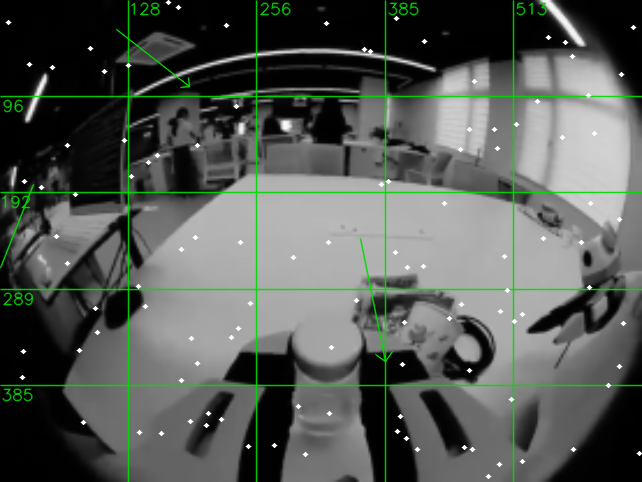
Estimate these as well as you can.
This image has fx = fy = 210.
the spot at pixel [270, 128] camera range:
248.1 centimetres
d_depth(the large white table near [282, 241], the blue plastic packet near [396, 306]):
20.3 centimetres
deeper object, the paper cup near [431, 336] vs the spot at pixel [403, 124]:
the spot at pixel [403, 124]
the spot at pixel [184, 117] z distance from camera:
242.2 centimetres
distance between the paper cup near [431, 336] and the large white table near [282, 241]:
38.4 centimetres
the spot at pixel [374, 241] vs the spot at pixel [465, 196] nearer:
the spot at pixel [374, 241]
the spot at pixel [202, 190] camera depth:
312.3 centimetres
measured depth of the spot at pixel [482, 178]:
128.7 centimetres
